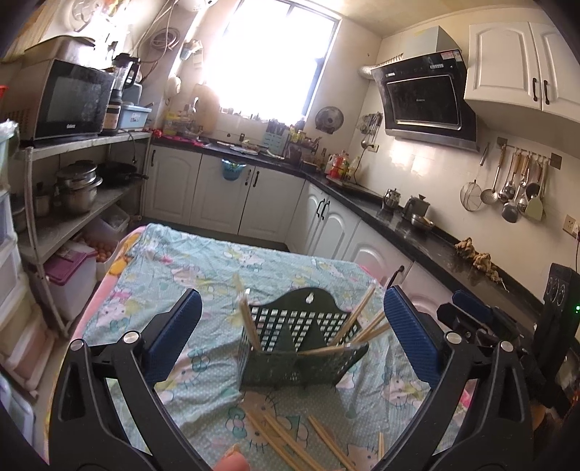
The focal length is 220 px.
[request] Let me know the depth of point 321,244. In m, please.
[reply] 1.35 m
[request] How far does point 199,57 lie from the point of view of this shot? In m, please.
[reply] 1.50 m
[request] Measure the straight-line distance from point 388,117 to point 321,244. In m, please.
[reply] 1.18 m
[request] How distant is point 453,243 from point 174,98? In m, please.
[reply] 2.45 m
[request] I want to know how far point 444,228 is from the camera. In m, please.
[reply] 1.08 m
